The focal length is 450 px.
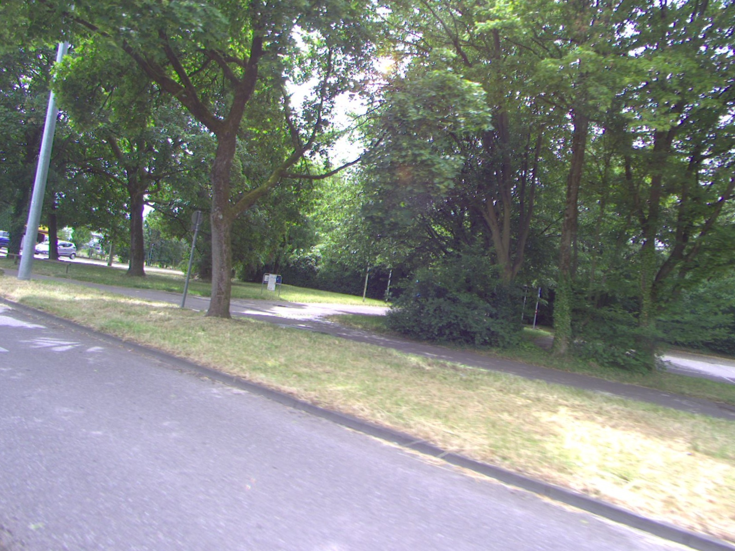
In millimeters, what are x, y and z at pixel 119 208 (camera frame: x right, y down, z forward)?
(-15831, -4110, 30219)

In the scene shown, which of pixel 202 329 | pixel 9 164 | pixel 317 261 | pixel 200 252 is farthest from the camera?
pixel 317 261

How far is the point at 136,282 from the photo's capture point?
2193cm

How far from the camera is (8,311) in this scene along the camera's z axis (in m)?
10.1

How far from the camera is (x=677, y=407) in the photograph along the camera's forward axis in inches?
343

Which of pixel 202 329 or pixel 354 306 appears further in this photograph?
pixel 354 306

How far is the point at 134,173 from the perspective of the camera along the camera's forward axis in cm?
2377

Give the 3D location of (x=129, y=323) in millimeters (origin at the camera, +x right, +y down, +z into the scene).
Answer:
(-4549, 882, 8978)

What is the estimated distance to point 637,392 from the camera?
32.6 ft

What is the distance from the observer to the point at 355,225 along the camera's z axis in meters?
19.9

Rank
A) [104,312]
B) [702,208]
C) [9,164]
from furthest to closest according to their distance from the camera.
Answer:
[9,164] > [702,208] > [104,312]

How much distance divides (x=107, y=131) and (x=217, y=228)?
33.9 ft

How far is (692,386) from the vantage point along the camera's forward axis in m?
11.3

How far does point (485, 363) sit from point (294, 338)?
4.86 metres

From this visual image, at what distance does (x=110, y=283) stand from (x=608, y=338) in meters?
19.8

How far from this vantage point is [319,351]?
29.2 ft

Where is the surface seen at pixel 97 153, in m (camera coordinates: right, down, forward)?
(-18.23, -7.93, 32.17)

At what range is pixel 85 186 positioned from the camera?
27763 mm

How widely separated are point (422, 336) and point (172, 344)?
8344 mm

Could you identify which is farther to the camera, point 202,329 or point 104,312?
point 104,312

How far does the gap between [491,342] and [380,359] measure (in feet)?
20.3

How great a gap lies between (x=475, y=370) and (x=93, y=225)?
32681 mm

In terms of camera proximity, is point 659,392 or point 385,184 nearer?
point 385,184
